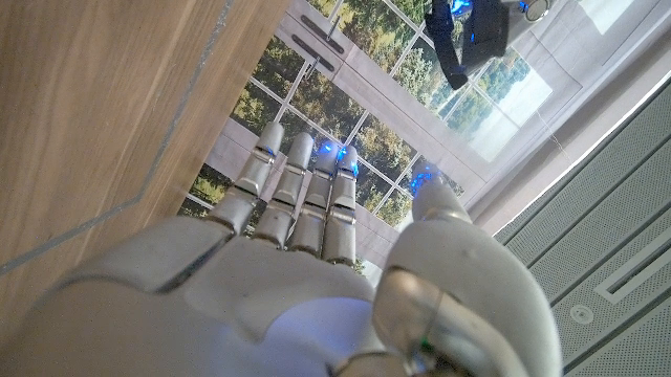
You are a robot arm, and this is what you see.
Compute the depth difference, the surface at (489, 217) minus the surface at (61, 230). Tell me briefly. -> I'd say 44.8 cm.
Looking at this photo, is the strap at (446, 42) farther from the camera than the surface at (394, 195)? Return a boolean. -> false
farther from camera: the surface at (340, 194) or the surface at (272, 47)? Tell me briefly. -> The surface at (272, 47) is deeper.
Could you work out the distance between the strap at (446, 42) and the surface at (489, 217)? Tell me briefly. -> Roughly 71.2 cm in a straight line.
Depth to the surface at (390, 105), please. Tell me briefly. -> It's roughly 64.4 cm from the lens.
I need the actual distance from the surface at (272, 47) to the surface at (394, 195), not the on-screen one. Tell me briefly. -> Best guess: 50.6 cm.
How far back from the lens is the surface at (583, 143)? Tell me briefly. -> Estimated at 66.3 cm.
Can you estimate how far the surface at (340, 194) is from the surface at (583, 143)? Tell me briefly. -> They're about 87.7 cm apart.
